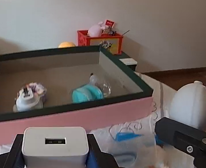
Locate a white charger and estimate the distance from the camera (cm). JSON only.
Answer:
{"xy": [55, 156], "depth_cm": 8.7}

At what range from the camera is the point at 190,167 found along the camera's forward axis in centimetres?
23.6

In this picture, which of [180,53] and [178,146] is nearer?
[178,146]

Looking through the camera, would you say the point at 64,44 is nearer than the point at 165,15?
Yes

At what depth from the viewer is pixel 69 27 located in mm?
1408

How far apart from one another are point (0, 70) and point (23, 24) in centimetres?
100.8

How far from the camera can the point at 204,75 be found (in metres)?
2.522

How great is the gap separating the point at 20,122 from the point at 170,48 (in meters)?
2.122

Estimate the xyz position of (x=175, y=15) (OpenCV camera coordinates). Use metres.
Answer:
(0.902, -0.782, 1.860)

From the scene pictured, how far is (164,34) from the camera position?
75.15 inches

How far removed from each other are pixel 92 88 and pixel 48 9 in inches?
47.05

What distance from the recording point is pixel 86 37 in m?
1.297

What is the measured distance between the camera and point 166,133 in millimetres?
129

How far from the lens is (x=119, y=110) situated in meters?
0.290

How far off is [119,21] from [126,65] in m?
1.329

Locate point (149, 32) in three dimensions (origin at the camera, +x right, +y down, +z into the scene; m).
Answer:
(0.509, -0.534, 1.795)

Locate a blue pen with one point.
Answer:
(125, 136)

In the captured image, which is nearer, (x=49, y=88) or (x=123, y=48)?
(x=49, y=88)

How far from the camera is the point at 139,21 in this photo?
1.688 meters
